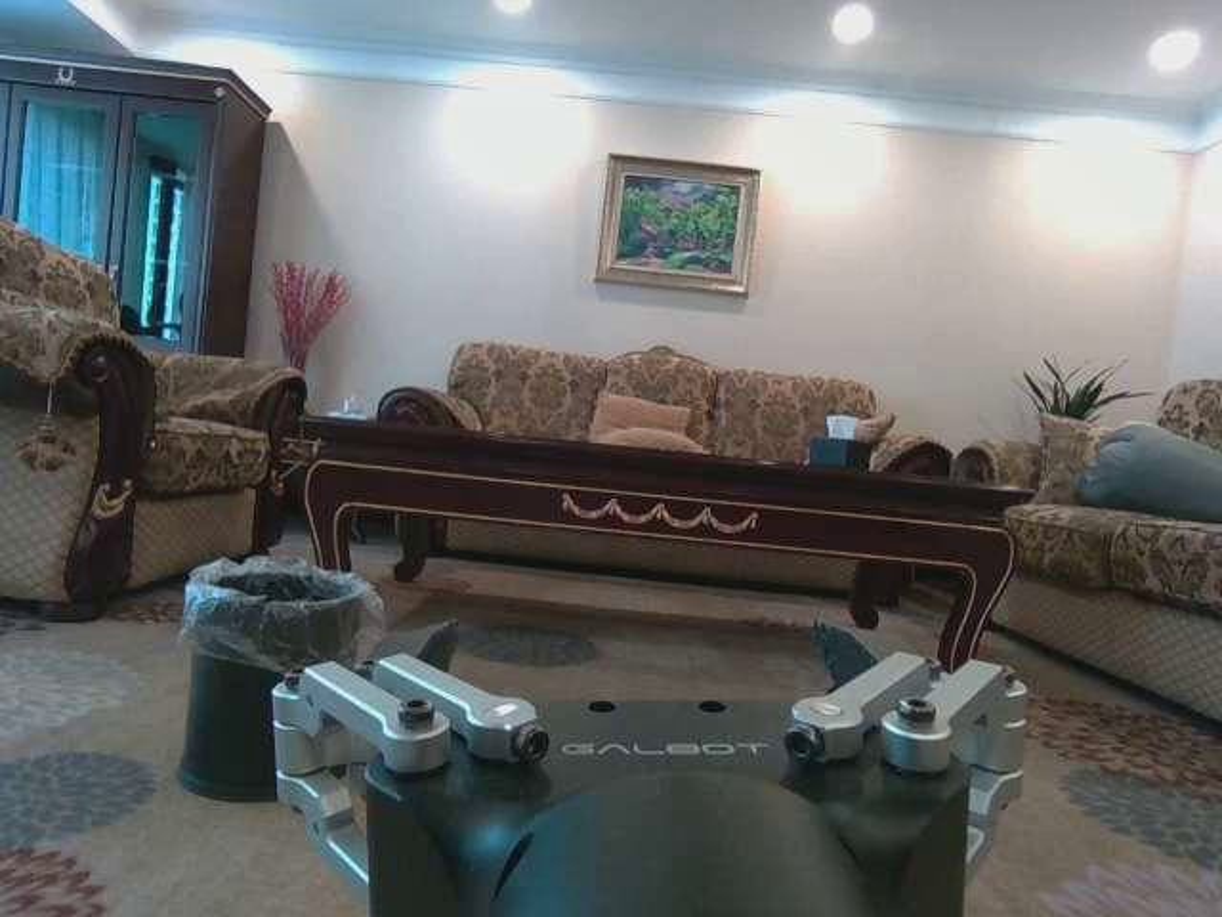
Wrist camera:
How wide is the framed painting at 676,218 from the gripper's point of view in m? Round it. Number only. 0.8
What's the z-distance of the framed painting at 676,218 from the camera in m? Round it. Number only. 3.9
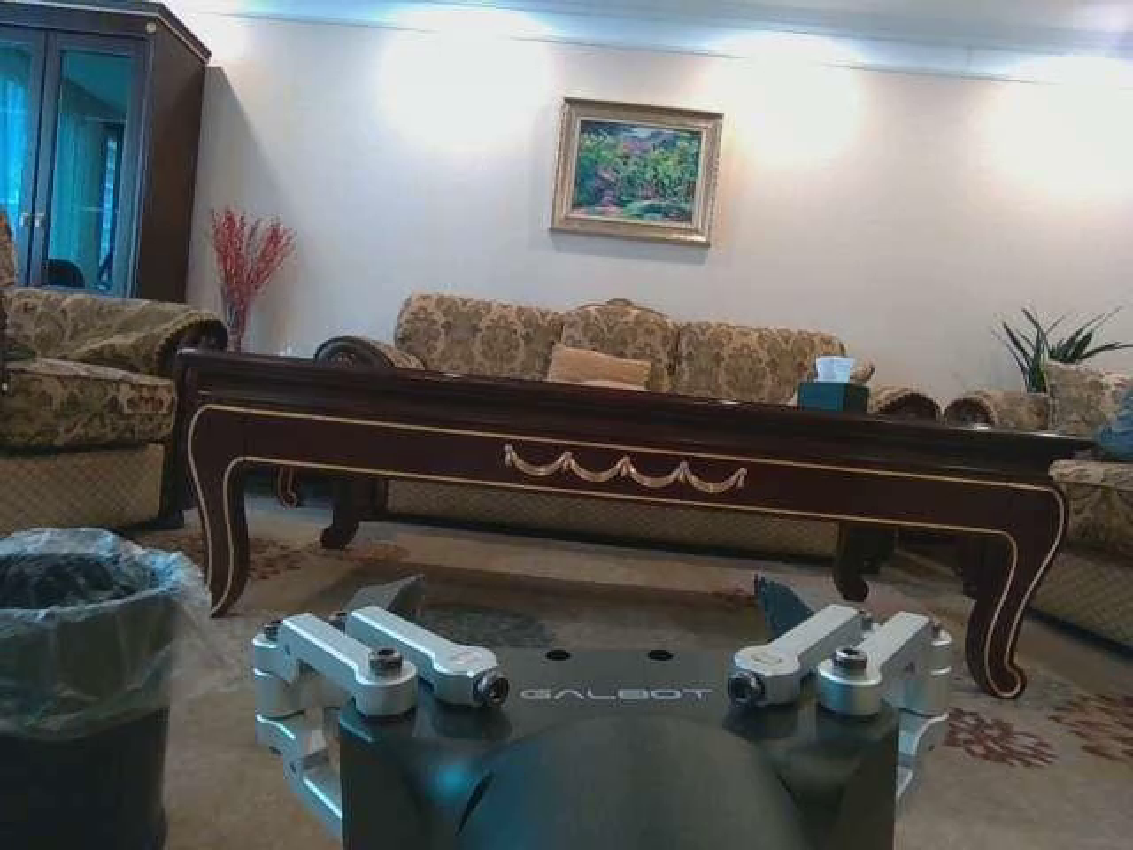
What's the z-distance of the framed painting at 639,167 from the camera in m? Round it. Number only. 3.4
